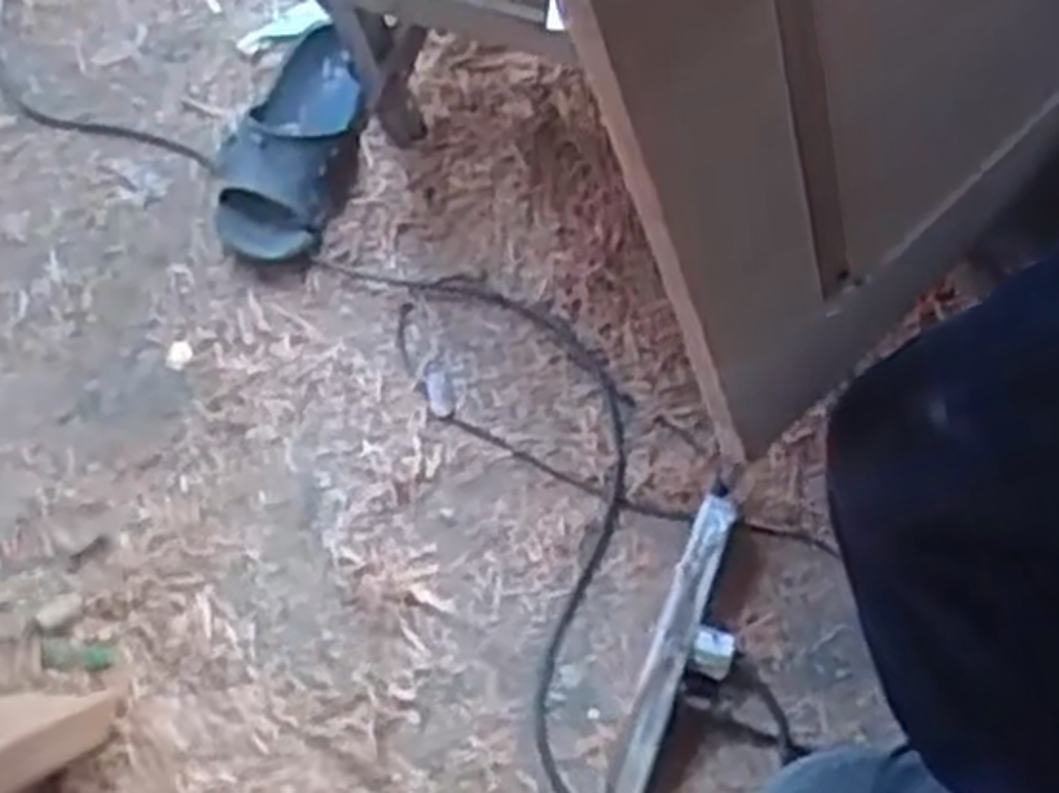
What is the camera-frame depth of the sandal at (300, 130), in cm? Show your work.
Opposite edges: (350, 59), (235, 258)
Physical size across the view ~ 22.7 cm
Apparent size = sqrt((350 - 235)**2 + (258 - 59)**2) = 230 px
Focal length ~ 1320 px
Distance = focal length * physical size / apparent size = 1320 * 22.7 / 230 = 130.3 cm
